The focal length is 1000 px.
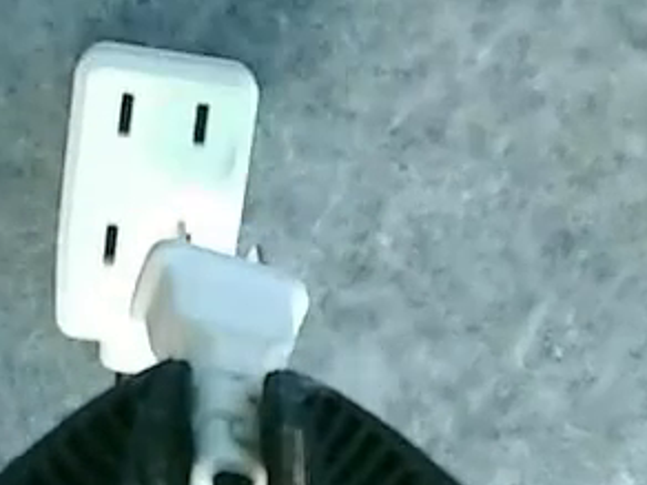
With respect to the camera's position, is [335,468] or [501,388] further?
[501,388]

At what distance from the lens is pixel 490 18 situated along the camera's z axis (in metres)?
0.18

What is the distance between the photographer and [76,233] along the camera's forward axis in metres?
0.17

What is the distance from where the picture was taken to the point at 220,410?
0.421 feet

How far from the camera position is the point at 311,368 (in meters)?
0.19

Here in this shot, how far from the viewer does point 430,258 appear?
190 mm

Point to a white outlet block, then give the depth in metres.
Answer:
(153,176), 0.166 metres

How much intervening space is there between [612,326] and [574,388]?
0.048 ft

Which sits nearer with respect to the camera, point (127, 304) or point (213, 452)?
point (213, 452)

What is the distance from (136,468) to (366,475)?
2.5cm

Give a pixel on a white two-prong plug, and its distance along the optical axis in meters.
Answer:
(213,315), 0.141 meters

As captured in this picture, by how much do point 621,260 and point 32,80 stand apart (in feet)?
0.38

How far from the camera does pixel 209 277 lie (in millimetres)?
146

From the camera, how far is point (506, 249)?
192mm

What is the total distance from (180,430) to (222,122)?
0.203ft

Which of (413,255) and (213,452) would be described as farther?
(413,255)

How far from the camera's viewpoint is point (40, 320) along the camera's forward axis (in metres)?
0.18

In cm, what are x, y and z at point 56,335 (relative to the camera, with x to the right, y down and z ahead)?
(-4.8, 1.7, 17.9)

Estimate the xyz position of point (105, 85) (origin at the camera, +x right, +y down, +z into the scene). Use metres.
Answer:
(-0.035, -0.026, 0.161)
